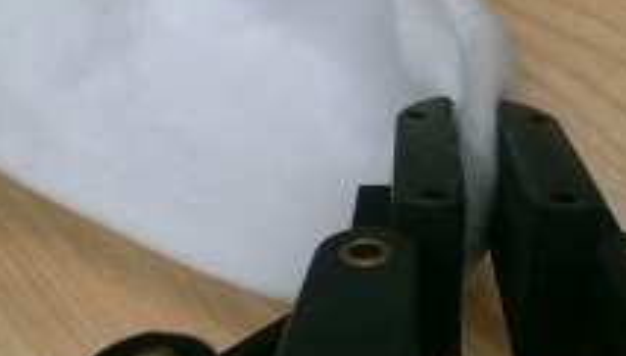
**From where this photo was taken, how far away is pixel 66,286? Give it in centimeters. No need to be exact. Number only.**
14

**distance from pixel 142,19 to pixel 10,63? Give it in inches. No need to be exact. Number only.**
1

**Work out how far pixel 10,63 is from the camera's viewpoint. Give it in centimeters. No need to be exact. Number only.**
15

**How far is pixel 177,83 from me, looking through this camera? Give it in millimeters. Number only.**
140

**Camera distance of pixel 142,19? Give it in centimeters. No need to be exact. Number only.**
15

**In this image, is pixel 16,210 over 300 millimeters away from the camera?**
No

